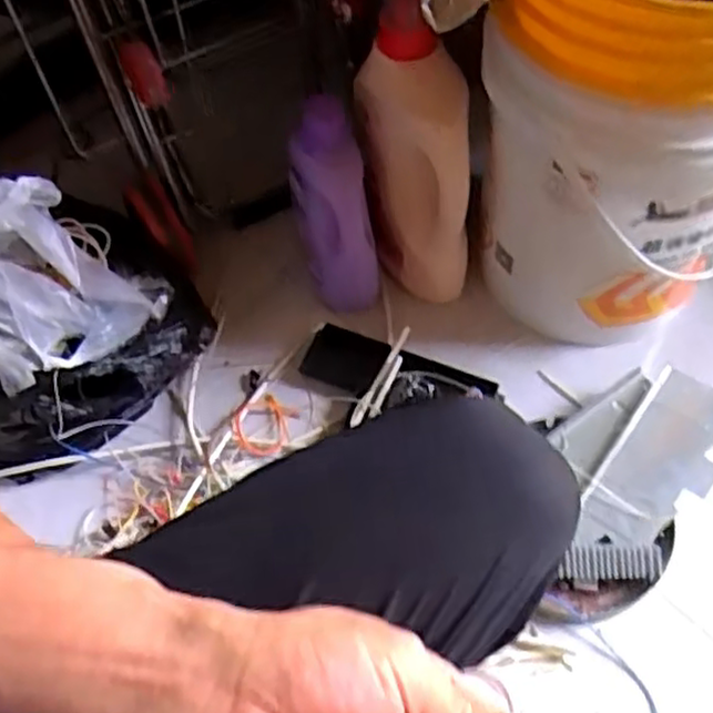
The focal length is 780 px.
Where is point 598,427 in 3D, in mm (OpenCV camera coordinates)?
(253, 72, 846)

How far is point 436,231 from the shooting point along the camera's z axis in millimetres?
904

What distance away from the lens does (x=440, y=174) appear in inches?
33.15

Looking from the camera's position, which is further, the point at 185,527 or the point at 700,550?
the point at 700,550

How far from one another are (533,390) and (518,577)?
20.29 inches

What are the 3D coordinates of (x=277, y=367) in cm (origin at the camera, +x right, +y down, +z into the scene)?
(-9.5, 1.1, 93.7)

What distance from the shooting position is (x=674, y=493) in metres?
0.807

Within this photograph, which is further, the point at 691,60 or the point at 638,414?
the point at 638,414

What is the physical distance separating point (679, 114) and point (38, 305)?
0.614m

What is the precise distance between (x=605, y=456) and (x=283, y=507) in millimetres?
488

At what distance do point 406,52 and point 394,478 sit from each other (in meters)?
0.500

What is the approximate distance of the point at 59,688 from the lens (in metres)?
0.313

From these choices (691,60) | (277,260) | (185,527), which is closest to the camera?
(185,527)

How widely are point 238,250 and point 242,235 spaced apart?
20mm

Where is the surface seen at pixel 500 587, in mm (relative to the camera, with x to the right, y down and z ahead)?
(74, 119, 424)

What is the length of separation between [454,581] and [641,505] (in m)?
0.458

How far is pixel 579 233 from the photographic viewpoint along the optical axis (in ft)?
2.593

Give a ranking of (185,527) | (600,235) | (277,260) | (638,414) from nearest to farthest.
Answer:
(185,527) < (600,235) < (638,414) < (277,260)

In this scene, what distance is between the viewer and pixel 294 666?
0.294m

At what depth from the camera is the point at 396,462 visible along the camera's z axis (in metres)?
0.436

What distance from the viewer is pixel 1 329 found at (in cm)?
79.6

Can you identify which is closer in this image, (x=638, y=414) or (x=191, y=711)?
(x=191, y=711)

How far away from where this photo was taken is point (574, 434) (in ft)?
2.773
